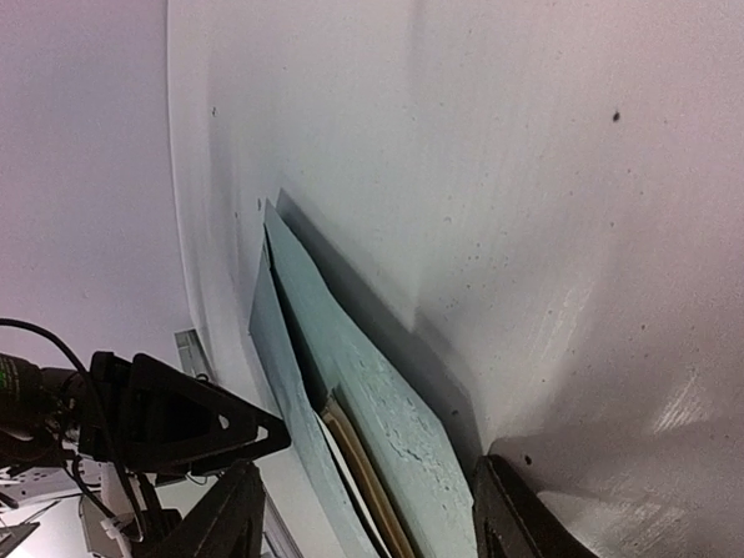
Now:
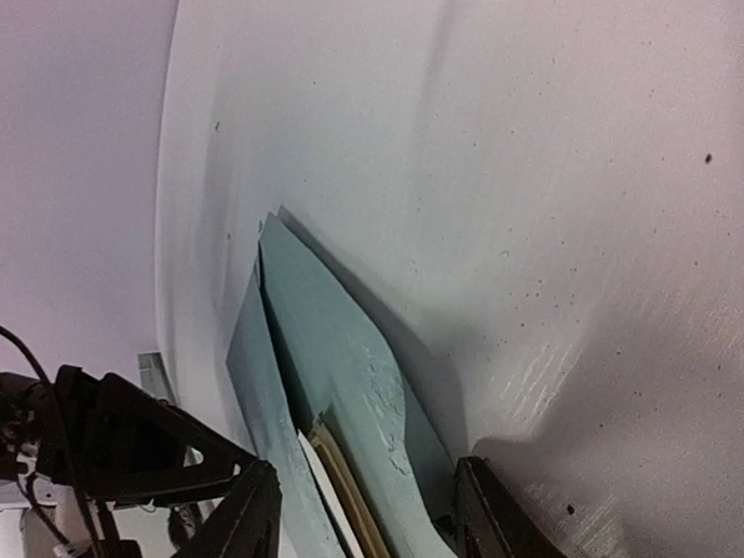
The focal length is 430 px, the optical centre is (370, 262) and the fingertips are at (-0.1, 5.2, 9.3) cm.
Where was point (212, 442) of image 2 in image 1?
[238, 408]
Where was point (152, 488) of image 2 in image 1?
[186, 455]
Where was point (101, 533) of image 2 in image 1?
[143, 504]
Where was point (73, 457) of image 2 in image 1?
[111, 435]
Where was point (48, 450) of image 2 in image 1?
[87, 430]
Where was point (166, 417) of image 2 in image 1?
[195, 389]
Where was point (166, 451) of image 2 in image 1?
[196, 420]
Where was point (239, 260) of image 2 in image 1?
[248, 238]
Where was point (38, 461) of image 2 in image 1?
[79, 442]
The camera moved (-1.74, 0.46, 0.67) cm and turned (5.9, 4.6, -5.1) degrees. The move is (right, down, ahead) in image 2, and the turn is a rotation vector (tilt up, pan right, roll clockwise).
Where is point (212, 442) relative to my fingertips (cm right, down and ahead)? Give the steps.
In image 1: (238, 408)
Lens distortion: too large to triangulate
Estimated depth ≈ 18.4 cm
Right of the camera ≈ -7.6 cm
Down from the camera ≈ 8.6 cm
Offset = (right, down, depth) - fingertips = (-7.6, 8.6, 18.4) - (-0.1, 5.2, 9.3) = (-7.5, 3.4, 9.1) cm
Would the fingertips close on that exact spot? no
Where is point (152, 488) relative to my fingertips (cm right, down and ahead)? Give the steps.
In image 1: (186, 455)
Lens distortion: too large to triangulate
Estimated depth ≈ 16.7 cm
Right of the camera ≈ -10.4 cm
Down from the camera ≈ 10.7 cm
Offset = (right, down, depth) - fingertips = (-10.4, 10.7, 16.7) - (-0.1, 5.2, 9.3) = (-10.3, 5.5, 7.4) cm
Would the fingertips close on that exact spot? no
